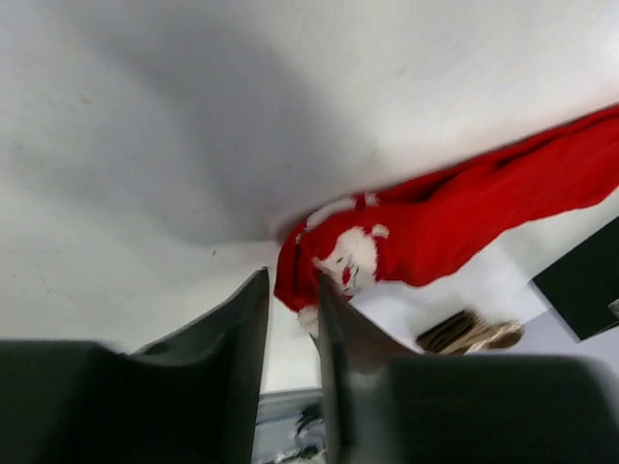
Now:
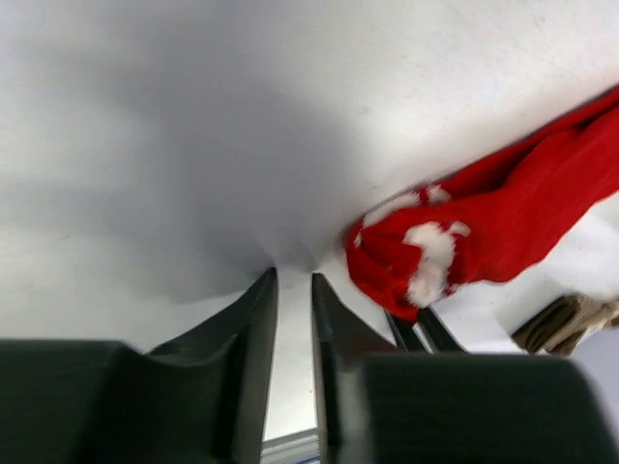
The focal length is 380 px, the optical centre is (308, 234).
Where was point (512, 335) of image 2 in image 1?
[418, 337]
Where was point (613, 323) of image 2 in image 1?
[491, 344]
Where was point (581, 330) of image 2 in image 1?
[469, 344]
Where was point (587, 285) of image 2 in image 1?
[485, 304]
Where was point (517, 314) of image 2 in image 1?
[427, 319]
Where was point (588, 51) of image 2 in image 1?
[554, 90]
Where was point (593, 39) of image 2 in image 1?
[560, 81]
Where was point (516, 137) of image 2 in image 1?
[485, 147]
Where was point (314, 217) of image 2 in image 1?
[312, 170]
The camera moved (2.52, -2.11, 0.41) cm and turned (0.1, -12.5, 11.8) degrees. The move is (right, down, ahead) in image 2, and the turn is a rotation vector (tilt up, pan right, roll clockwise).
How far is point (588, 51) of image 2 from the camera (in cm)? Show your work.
Match in image 1: (554, 90)
Lens distortion: small
Corrected for the turn = (554, 90) rotated by (-0.1, 12.5, -11.8) degrees = (648, -1)
Disparity in x = 648 - 588 = 60 px
Pixels from centre = 648 - 308 = 340 px
Depth = (focal length · move right - pixels from centre · move ahead) / disparity = (380 · 2.52 - 340 · 0.41) / 60 = (957.6 - 139.4) / 60 = 818.2 / 60 = 13.6 cm
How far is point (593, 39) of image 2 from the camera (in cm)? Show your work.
Match in image 1: (560, 81)
Lens distortion: small
Corrected for the turn = (560, 81) rotated by (-0.1, 12.5, -11.8) degrees = (653, -13)
Disparity in x = 653 - 593 = 60 px
Pixels from centre = 653 - 308 = 345 px
Depth = (focal length · move right - pixels from centre · move ahead) / disparity = (380 · 2.52 - 345 · 0.41) / 60 = (957.6 - 141.45) / 60 = 816.15 / 60 = 13.6 cm
